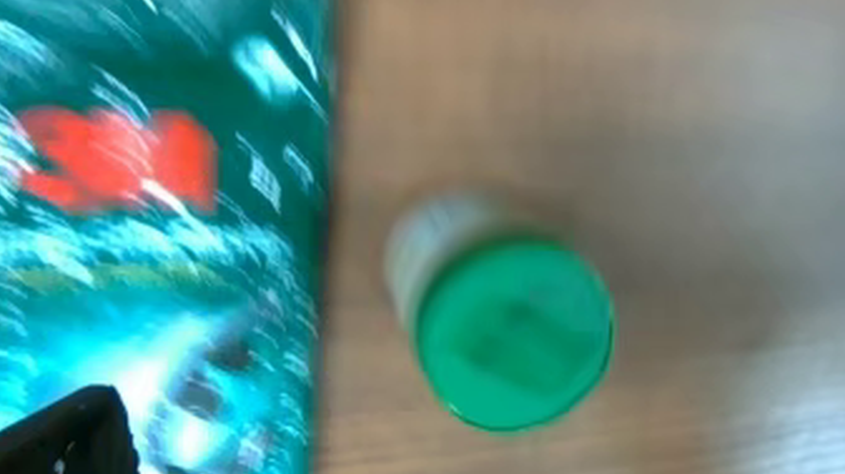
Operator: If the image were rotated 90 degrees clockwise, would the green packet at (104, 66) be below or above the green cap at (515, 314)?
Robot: above
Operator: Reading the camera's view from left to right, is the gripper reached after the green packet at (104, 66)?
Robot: yes
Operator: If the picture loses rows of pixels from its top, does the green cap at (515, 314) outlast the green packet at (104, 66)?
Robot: yes
